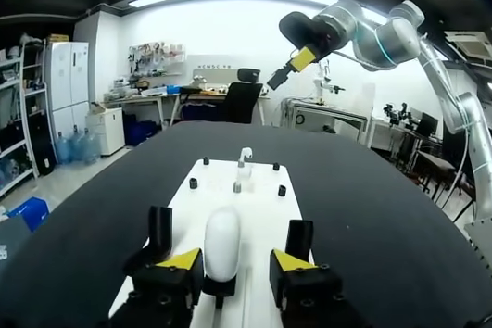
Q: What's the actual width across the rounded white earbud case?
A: 23 millimeters
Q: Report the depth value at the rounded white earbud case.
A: 113 millimeters
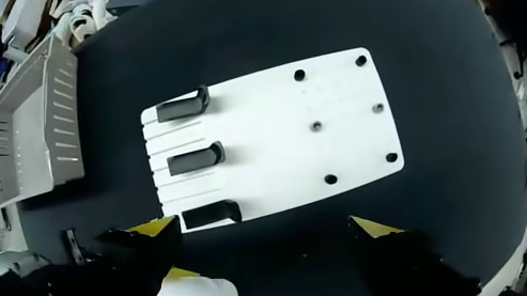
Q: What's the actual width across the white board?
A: 159 millimeters
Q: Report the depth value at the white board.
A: 247 millimeters
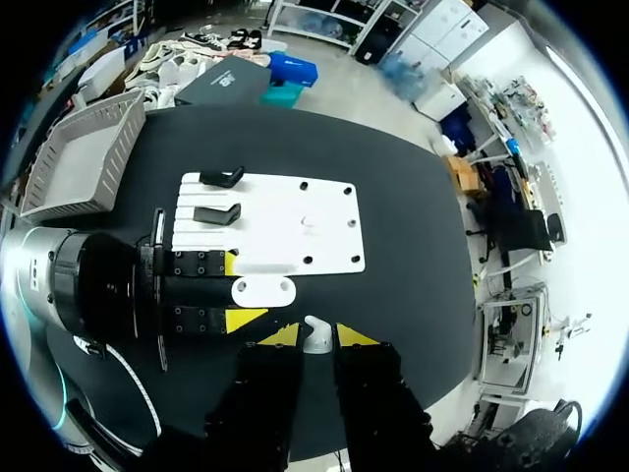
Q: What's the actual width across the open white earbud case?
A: 25 millimeters
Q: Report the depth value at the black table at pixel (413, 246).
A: 398 millimeters
